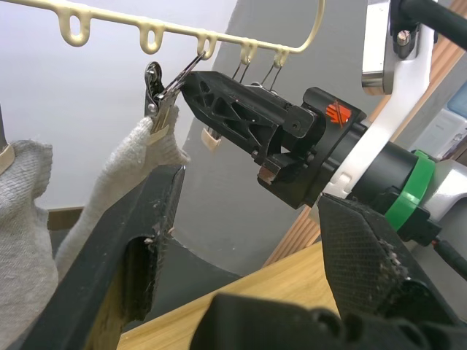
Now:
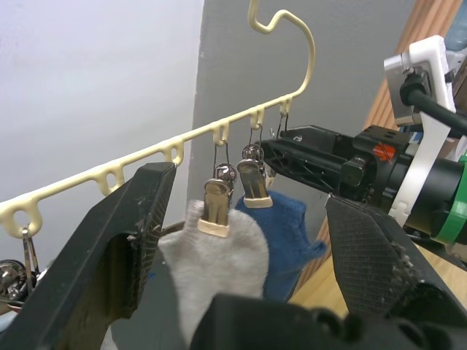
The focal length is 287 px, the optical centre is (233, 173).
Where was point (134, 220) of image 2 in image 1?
on the gripper
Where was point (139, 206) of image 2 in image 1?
on the gripper
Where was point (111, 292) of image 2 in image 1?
on the gripper
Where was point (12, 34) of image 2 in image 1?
out of view
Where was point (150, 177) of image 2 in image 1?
on the gripper
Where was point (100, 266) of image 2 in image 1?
on the gripper
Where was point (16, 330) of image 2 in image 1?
on the gripper
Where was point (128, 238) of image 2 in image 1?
on the gripper
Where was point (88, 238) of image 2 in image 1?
on the gripper
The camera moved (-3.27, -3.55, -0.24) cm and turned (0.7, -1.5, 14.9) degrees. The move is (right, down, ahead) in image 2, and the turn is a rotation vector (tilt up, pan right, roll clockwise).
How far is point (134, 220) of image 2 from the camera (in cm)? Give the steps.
In image 1: it moves with the camera, so can't triangulate
Depth by eye ≈ 6.6 cm
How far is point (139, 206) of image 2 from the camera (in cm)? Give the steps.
In image 1: it moves with the camera, so can't triangulate
Depth by eye ≈ 7.0 cm
